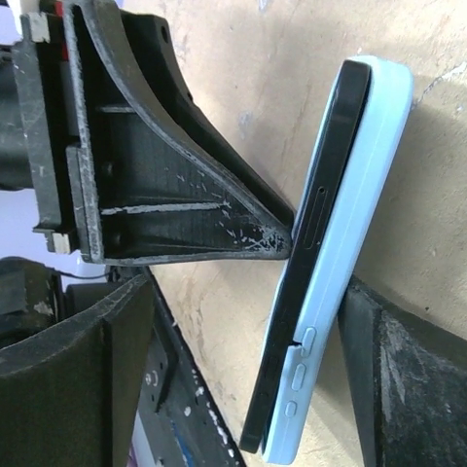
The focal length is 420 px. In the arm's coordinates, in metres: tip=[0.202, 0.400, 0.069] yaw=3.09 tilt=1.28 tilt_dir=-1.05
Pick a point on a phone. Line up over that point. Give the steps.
Phone: at (321, 186)
Where the gripper would land: (361, 279)
Error right in the picture ~ 0.041 m (measured parallel to the ground, though from here the point appears left of the landing spot)
Error up in the picture ~ 0.028 m
Picture right, in the arm's axes = (cos(yaw), sin(yaw)) = (cos(3.09), sin(3.09)) = (-0.999, 0.052)
Picture up, in the arm's axes = (-sin(yaw), cos(yaw)) = (-0.052, -0.999)
Move = error right * picture right + error up * picture up = 0.041 * (-0.999, 0.052) + 0.028 * (-0.052, -0.999) = (-0.042, -0.026) m
New position = tip + move = (0.202, 0.400) + (-0.042, -0.026) = (0.160, 0.374) m
Length of the move = sqrt((-0.042)**2 + (-0.026)**2) = 0.049 m
Lined up before moving (within 0.02 m)? 0.049 >= 0.02, so no
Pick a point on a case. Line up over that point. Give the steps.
Case: at (358, 194)
Where the gripper would land: (361, 279)
Error right in the picture ~ 0.048 m
Error up in the picture ~ 0.026 m
Picture right, in the arm's axes = (cos(yaw), sin(yaw)) = (cos(3.09), sin(3.09)) = (-0.999, 0.052)
Picture up, in the arm's axes = (-sin(yaw), cos(yaw)) = (-0.052, -0.999)
Move = error right * picture right + error up * picture up = 0.048 * (-0.999, 0.052) + 0.026 * (-0.052, -0.999) = (-0.049, -0.023) m
New position = tip + move = (0.202, 0.400) + (-0.049, -0.023) = (0.153, 0.377) m
Length of the move = sqrt((-0.049)**2 + (-0.023)**2) = 0.054 m
Lined up before moving (within 0.02 m)? 0.054 >= 0.02, so no
